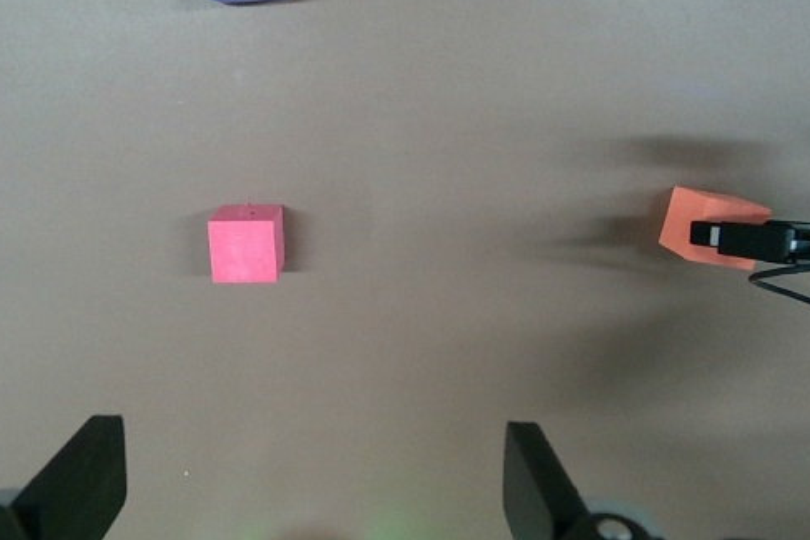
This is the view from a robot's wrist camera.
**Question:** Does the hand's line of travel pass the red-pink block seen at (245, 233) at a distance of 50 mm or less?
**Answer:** no

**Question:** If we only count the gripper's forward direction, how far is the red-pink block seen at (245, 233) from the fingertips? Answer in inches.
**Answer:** 16.5 in

